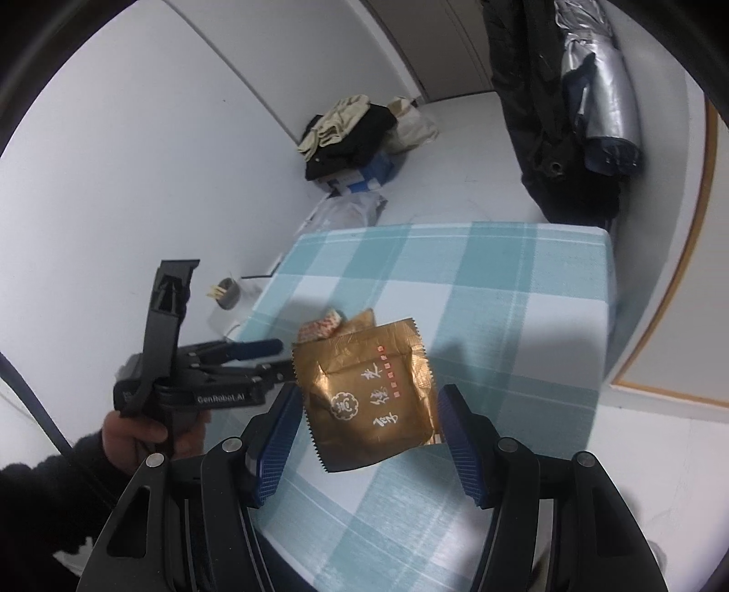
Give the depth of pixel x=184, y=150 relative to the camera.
Around 78.2 cm.
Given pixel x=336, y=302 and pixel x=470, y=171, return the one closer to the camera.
Pixel x=336, y=302.
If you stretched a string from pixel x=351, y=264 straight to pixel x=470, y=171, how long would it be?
Around 98.2 cm.
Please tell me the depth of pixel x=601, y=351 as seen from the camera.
Around 14.2 cm.
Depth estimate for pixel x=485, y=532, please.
Around 12.4 cm.
